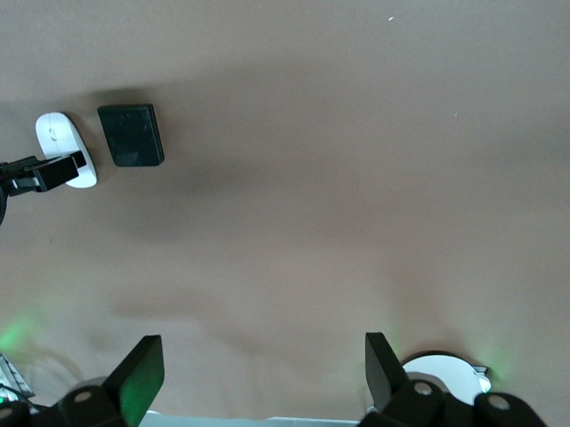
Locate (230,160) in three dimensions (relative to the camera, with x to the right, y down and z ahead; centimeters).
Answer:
(-7.9, -7.6, 48.0)

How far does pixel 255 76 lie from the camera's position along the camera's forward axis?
421 mm

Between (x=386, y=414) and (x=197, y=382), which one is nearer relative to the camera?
(x=386, y=414)

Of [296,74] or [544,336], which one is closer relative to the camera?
[296,74]

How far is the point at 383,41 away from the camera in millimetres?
386

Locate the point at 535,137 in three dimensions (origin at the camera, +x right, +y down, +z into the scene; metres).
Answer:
(0.305, -0.095, 0.418)

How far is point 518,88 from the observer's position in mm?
394

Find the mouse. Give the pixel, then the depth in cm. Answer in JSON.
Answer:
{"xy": [61, 141], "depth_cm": 47.1}

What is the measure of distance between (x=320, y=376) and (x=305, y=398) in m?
0.084

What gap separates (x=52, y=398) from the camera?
34.06 inches

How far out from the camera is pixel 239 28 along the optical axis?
39.5cm

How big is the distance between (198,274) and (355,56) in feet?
1.370

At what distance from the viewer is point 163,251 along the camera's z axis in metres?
0.576

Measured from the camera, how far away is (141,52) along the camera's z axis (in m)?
0.421

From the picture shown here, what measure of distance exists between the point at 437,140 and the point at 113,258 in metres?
0.546

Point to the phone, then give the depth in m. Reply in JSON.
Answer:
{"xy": [130, 136], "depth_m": 0.461}

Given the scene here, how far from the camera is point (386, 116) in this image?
426mm

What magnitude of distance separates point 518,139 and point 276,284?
404mm

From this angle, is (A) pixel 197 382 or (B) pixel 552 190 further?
(A) pixel 197 382
